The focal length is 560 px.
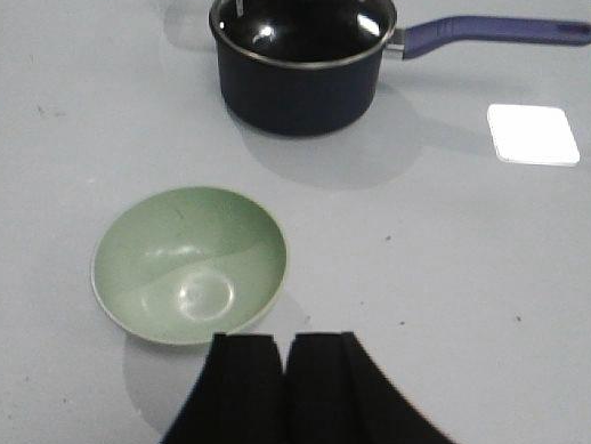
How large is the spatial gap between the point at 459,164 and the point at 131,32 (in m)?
0.40

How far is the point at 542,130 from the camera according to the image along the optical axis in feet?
1.89

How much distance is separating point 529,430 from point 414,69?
396mm

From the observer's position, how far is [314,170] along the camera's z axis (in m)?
0.53

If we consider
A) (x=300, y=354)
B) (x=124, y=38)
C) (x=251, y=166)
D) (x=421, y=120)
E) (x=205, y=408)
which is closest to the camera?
(x=205, y=408)

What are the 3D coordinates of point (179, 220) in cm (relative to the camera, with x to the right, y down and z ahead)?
(-9.3, -0.1, 44.6)

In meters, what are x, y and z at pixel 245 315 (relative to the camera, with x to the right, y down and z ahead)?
(-0.038, 0.071, 0.423)

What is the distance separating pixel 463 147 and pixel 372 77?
11.4 cm

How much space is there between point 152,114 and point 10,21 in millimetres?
241

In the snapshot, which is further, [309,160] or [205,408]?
[309,160]

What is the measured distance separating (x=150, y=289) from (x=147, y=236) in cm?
4.2

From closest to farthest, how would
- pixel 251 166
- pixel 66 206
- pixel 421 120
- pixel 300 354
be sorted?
1. pixel 300 354
2. pixel 66 206
3. pixel 251 166
4. pixel 421 120

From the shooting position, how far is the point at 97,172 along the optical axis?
1.660 feet

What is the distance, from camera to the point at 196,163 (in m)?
0.52

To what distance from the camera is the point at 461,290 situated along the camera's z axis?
1.477 ft

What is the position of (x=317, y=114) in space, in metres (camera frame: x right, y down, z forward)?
(0.021, -0.100, 0.524)

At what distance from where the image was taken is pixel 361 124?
56.7 cm

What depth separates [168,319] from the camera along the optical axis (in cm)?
41.9

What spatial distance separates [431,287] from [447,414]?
10.2 cm

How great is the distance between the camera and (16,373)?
1.258ft

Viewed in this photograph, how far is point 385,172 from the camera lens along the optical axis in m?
0.53

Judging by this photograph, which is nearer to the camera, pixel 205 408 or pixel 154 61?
pixel 205 408

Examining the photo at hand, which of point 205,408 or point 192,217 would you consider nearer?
point 205,408
